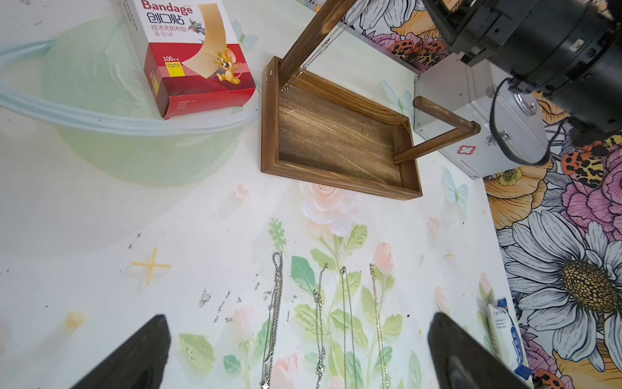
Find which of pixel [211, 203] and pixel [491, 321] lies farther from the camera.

pixel [491, 321]

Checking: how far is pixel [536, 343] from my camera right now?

697 mm

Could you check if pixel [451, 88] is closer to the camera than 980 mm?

yes

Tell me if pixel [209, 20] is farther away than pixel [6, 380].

yes

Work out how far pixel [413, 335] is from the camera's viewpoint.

437 mm

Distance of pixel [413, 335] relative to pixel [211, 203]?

366 mm

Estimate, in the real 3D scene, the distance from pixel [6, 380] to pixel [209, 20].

347 mm

